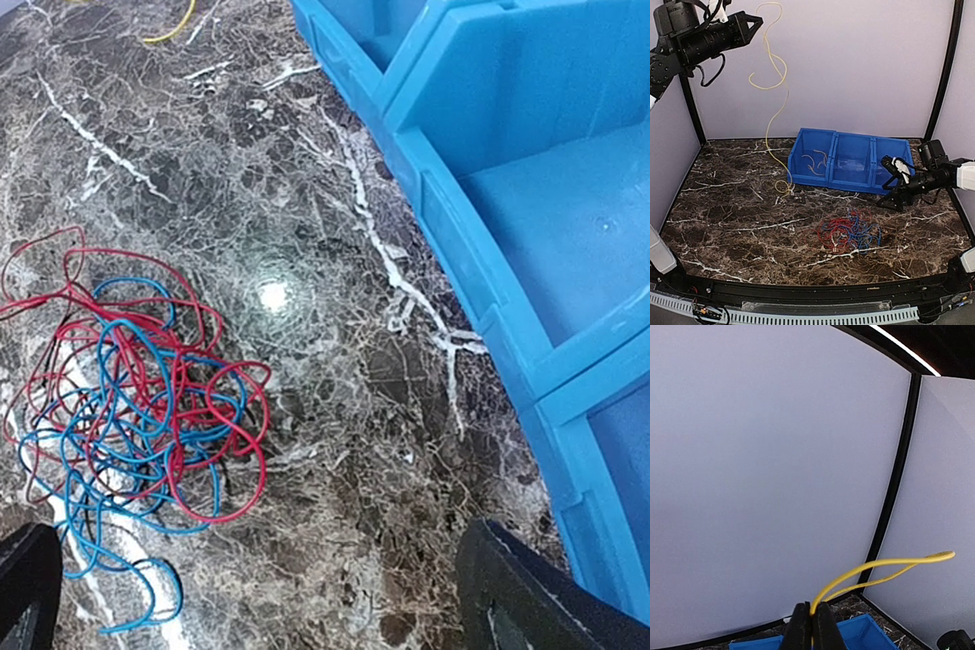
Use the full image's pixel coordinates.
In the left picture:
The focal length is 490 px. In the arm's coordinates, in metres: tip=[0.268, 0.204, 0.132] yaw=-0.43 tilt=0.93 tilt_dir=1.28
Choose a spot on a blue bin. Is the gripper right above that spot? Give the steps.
Blue bin: at (555, 209)
Going straight down, the gripper lands at: (310, 546)
Offset right in the picture ≈ 0.153 m
Offset up in the picture ≈ 0.164 m
Picture right, in the arm's axes = (cos(yaw), sin(yaw)) = (cos(-0.43), sin(-0.43)) = (0.909, -0.417)
Picture up, in the arm's axes = (-sin(yaw), cos(yaw)) = (0.417, 0.909)
Move = offset right · picture right + offset up · picture up = 0.153 · (0.909, -0.417) + 0.164 · (0.417, 0.909) = (0.207, 0.085) m
Target = tip + move = (0.268, 0.204) + (0.207, 0.085) = (0.475, 0.289) m
Distance to move = √(0.207² + 0.085²) = 0.224 m
Lined up (within 0.02 m)? 0.224 ≥ 0.02, so no
